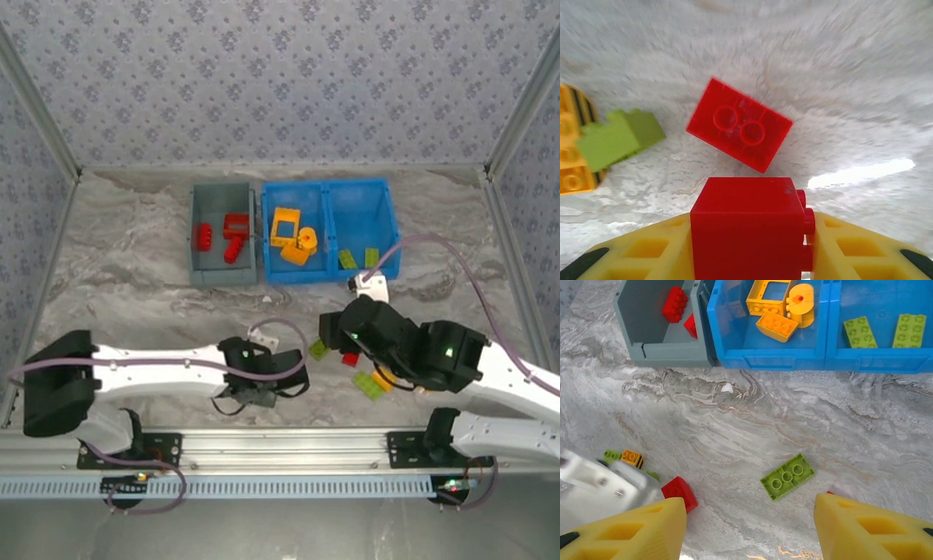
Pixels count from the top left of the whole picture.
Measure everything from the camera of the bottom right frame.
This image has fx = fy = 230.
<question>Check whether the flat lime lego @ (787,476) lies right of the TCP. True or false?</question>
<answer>True.</answer>
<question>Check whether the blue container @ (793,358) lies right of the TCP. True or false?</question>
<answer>True.</answer>
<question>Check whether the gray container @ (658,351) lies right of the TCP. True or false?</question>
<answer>False.</answer>
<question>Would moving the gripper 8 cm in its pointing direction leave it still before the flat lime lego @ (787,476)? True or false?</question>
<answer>True.</answer>
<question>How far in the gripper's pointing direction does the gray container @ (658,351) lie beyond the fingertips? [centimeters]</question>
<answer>31.8 cm.</answer>
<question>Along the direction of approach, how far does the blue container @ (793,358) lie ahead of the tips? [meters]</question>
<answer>Roughly 0.239 m.</answer>
